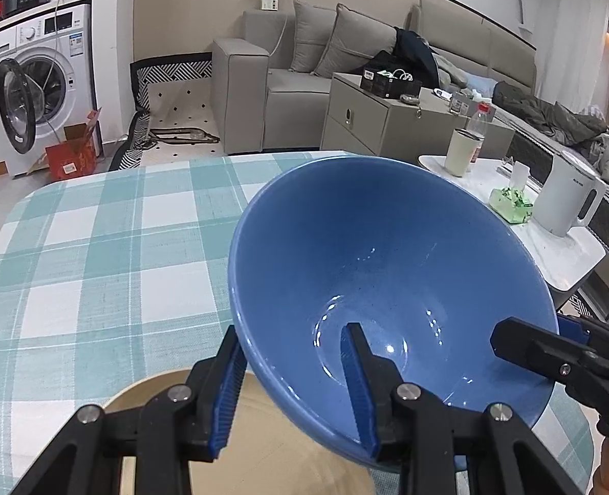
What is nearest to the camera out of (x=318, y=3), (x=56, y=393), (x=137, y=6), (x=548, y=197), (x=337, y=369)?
(x=337, y=369)

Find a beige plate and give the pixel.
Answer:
[257,490]

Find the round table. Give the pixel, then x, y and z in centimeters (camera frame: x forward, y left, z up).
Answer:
[93,244], at (33.2, 26.6, 0.5)

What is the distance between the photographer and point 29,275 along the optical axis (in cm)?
27.4

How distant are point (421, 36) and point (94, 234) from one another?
8.068 feet

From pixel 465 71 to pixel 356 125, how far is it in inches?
75.96

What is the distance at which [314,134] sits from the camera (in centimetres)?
150.3

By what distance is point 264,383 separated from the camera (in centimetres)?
8.9

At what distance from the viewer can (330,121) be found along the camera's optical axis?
122.9 centimetres

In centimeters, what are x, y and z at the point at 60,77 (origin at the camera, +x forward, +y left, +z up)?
(97.9, 114.7, 81.3)

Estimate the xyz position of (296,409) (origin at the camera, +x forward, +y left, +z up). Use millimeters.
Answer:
(83, 2, -47)

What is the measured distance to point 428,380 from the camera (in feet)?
0.540

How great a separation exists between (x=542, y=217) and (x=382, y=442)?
3.175 feet

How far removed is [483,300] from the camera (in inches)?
6.67

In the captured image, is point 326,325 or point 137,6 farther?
point 137,6

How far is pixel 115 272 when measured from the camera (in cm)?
30.9

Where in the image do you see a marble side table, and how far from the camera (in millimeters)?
[554,239], 692 millimeters

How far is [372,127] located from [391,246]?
87.4 centimetres

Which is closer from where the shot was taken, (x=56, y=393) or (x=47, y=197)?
(x=56, y=393)

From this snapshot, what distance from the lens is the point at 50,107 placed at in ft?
3.427
